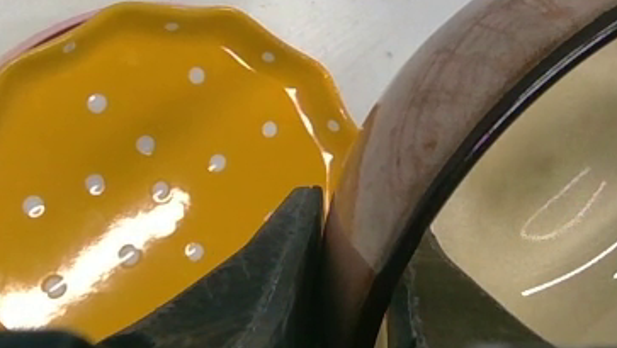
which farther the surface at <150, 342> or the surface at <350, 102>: surface at <350, 102>
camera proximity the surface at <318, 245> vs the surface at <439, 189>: surface at <439, 189>
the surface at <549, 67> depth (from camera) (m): 0.085
